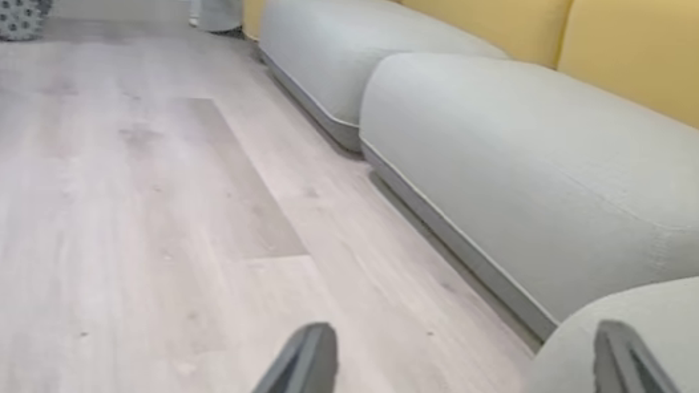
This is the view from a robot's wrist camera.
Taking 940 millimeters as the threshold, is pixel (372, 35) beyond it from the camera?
yes
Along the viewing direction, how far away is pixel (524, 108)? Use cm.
Roughly 127.3 centimeters from the viewpoint.
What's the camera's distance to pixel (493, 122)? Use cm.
That's 125.3 centimeters.
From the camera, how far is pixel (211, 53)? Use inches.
119.1 inches or so.
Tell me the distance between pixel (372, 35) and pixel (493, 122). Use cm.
~75.6 centimeters
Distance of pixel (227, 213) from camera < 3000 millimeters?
yes
